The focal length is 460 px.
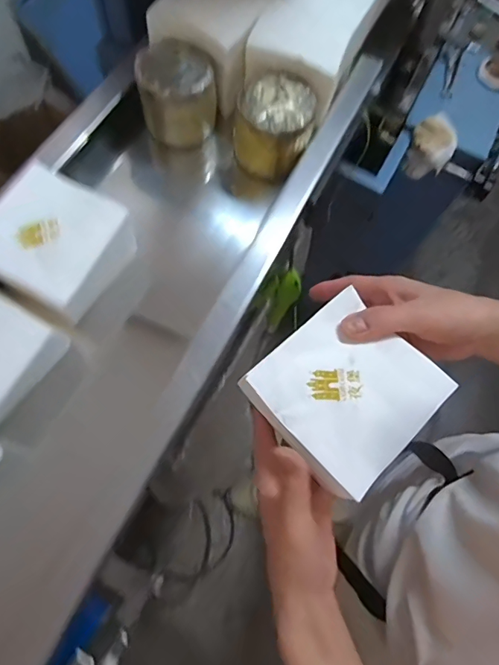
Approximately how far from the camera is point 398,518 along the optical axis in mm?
509

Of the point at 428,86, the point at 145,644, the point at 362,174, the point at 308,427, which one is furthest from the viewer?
the point at 145,644

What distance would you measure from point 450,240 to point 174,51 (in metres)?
1.403

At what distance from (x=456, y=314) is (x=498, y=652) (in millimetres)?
220

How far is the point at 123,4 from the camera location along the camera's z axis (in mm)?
732

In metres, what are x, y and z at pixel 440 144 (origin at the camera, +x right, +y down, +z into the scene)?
(0.346, -0.343, 0.783)

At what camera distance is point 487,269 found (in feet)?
5.504

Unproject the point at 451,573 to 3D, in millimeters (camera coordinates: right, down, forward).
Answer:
(154, 180, 370)

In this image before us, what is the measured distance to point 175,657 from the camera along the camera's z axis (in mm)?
1263

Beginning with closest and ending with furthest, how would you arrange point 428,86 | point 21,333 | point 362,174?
point 21,333 → point 362,174 → point 428,86

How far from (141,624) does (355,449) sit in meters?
1.147

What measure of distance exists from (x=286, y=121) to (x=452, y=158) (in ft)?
1.533

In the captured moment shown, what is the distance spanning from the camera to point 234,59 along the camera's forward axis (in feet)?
1.712

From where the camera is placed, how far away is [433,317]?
0.369 meters

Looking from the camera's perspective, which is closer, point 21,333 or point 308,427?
point 308,427

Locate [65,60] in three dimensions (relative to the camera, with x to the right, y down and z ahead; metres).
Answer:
(-0.527, -0.781, 1.224)

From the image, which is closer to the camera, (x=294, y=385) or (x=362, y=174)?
(x=294, y=385)

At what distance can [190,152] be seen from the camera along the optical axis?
615 mm

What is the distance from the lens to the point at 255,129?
1.657 ft

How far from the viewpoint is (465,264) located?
66.01 inches

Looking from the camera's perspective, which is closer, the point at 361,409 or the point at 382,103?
the point at 361,409

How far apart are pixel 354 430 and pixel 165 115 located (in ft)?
1.429

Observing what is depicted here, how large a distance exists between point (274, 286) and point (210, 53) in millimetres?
330
